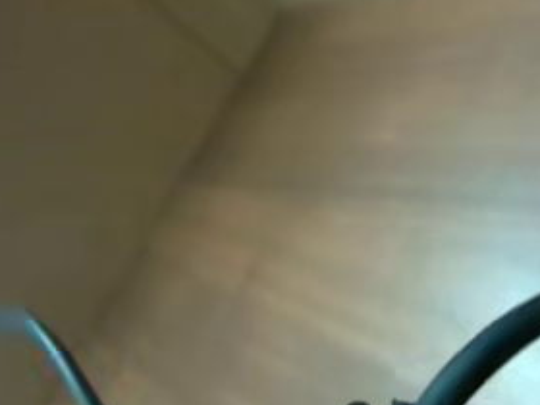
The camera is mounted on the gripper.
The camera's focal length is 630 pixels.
In the real scene, the surface at [292, 128] and the surface at [83, 74] are separated by 10.3 inches, point to point.
Of the two, the surface at [442, 132] and the surface at [292, 128], the one nearest the camera is the surface at [442, 132].
The surface at [442, 132] and the surface at [83, 186] sit about 18.2 inches from each other.
Seen from the camera, the surface at [83, 186] lies at a depth of 31.4 inches.
The camera sees the surface at [68, 58] at a depth of 30.6 inches.
A string stretched from the surface at [114, 288] to the surface at [201, 80] would measure 11.3 inches.
Relative to the camera, the surface at [201, 80] sits at a depth of 33.5 inches.
Along the camera's viewing axis, the surface at [83, 74] is 30.9 inches out.
